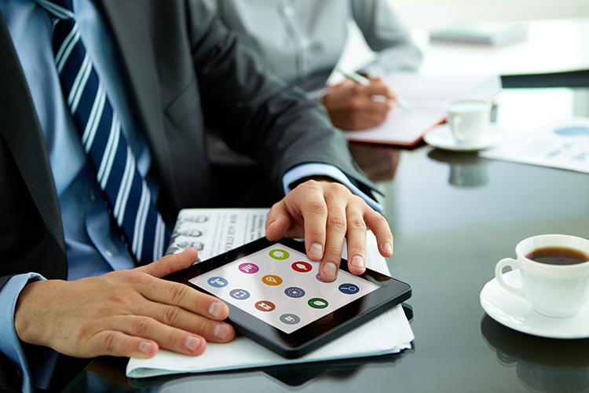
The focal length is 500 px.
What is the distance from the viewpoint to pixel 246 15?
1443 mm

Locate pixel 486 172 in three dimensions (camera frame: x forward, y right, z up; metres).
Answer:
(0.91, 0.35, 0.04)

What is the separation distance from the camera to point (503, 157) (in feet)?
3.14

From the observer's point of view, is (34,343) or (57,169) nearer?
(34,343)

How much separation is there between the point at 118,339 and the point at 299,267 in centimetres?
21

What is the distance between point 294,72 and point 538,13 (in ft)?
5.04

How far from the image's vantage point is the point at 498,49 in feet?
5.47

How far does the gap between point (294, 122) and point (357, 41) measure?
223cm

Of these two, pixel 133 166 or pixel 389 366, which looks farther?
pixel 133 166

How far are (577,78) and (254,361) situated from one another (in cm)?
129

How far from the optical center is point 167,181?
42.0 inches

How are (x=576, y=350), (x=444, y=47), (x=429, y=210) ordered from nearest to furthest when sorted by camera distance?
(x=576, y=350) → (x=429, y=210) → (x=444, y=47)

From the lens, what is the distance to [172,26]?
108 cm

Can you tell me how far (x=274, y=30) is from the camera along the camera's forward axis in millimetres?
1508

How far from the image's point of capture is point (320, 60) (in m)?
1.63

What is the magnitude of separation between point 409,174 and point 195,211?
0.40 m

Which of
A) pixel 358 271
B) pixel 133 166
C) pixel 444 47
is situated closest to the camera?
pixel 358 271

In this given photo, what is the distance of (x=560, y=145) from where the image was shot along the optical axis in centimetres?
97

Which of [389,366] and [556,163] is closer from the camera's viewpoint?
[389,366]

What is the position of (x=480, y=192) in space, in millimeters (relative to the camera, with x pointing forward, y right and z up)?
(828, 308, 7)

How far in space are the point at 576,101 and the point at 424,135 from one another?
448 millimetres

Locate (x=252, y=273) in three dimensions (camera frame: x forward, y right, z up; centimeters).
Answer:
(57, -5, -9)

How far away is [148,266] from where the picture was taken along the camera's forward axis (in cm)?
60
